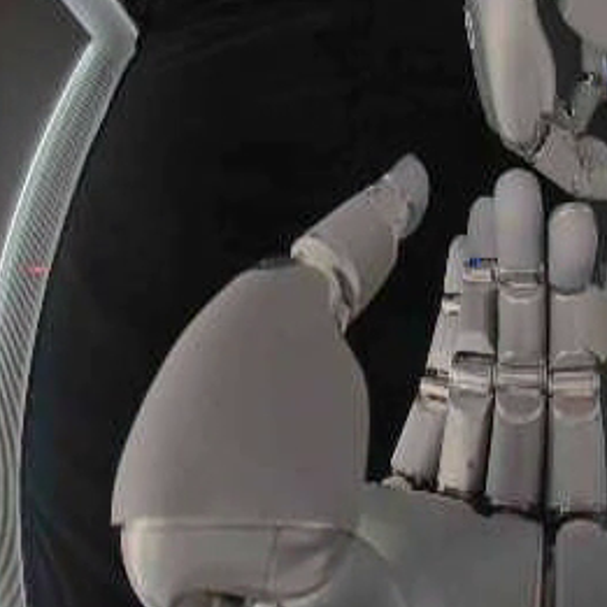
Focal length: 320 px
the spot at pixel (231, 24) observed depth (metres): 1.27
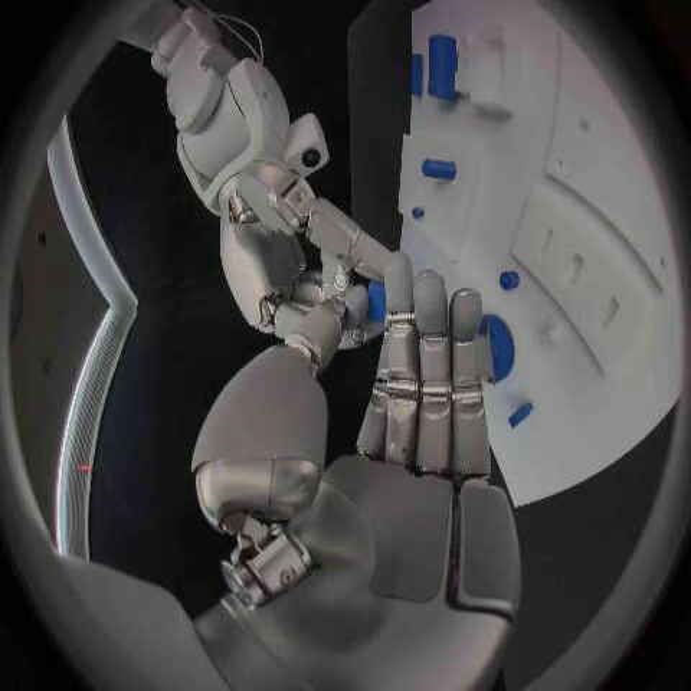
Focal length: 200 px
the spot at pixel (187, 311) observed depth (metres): 1.07
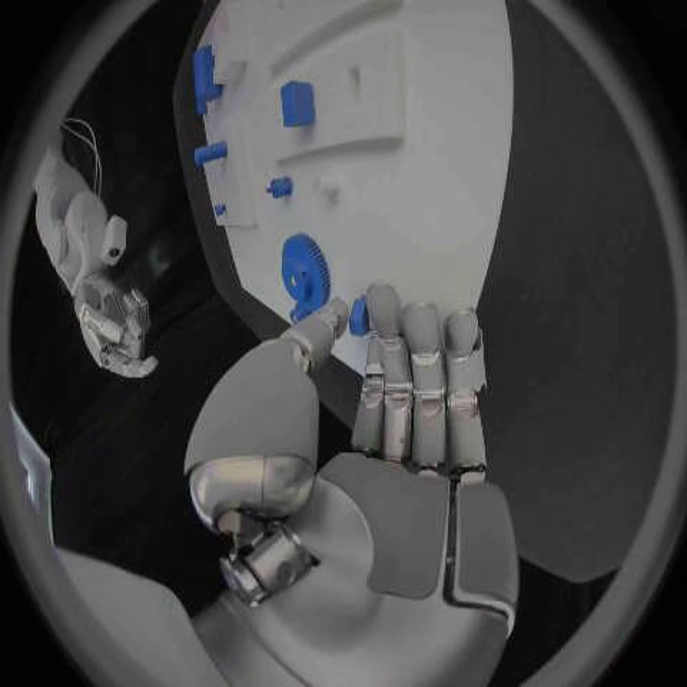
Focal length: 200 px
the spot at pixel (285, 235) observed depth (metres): 0.18
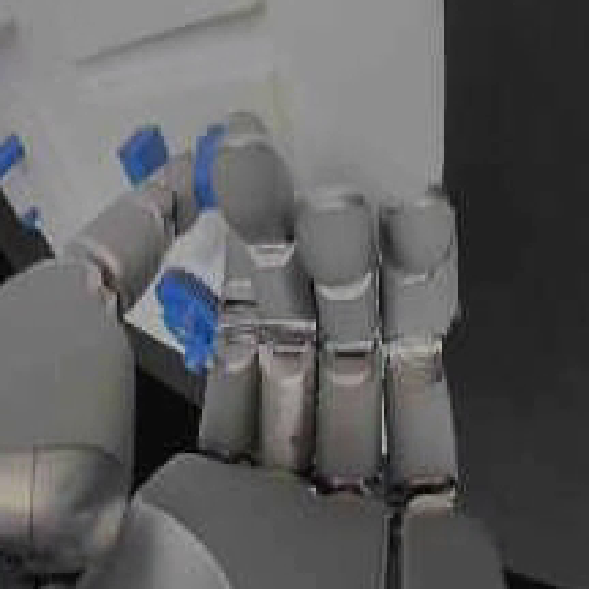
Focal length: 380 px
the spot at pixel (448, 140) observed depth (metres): 0.11
